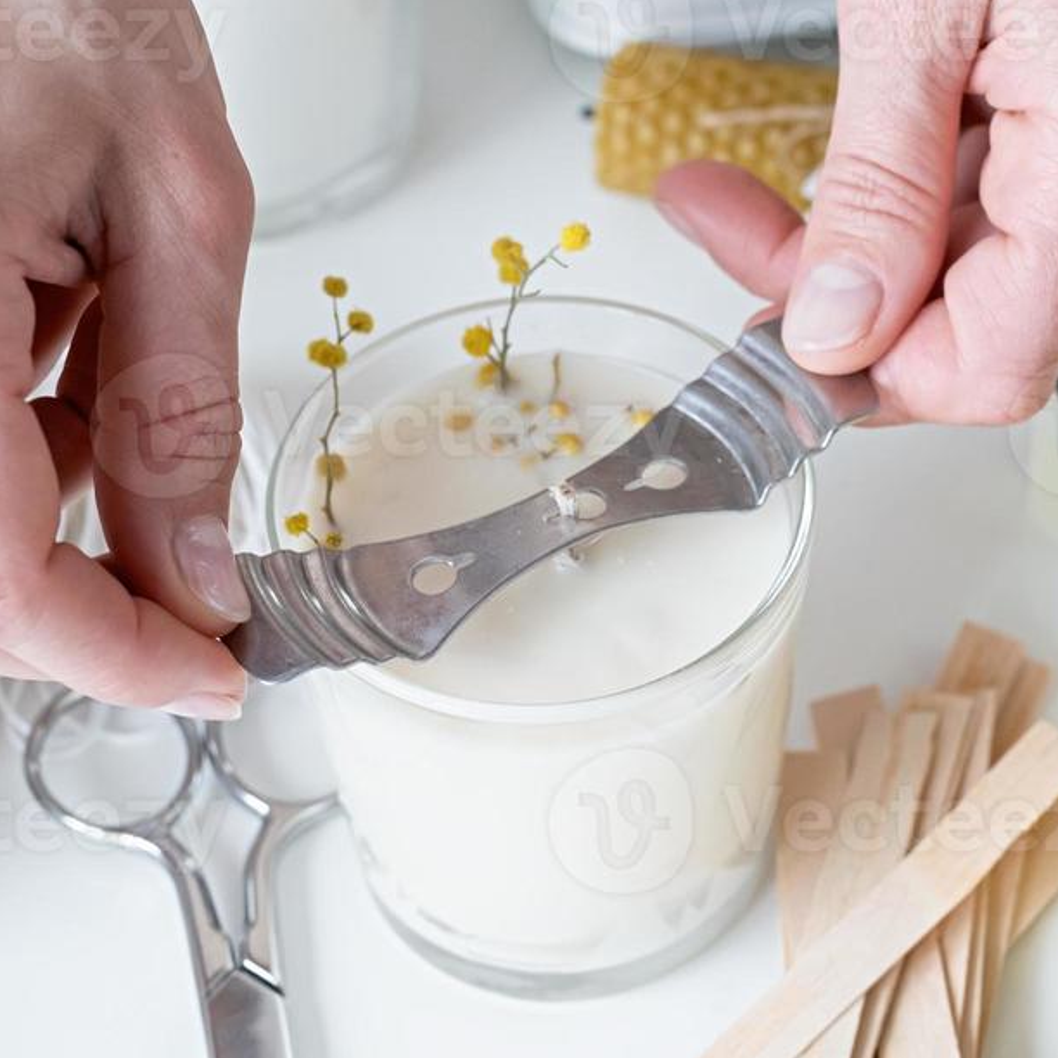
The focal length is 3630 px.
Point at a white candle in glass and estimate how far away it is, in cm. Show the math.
Position in the image: (557, 687)
Opposite edges: (455, 325), (607, 981)
Size in the image = sqrt((607 - 455)**2 + (981 - 325)**2) = 673 px
Actual size ~ 10.1 cm
Depth = focal length * actual size / size in the image = 3630 * 10.1 / 673 = 54.5 cm
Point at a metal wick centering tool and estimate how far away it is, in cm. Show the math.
Position in the image: (509, 541)
Opposite edges: (239, 657), (865, 379)
Size in the image = sqrt((865 - 239)**2 + (657 - 379)**2) = 685 px
Actual size ~ 10.0 cm
Depth = focal length * actual size / size in the image = 3630 * 10.0 / 685 = 53.0 cm
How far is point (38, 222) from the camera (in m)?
0.49
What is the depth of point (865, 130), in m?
0.55
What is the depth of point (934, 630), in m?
0.63
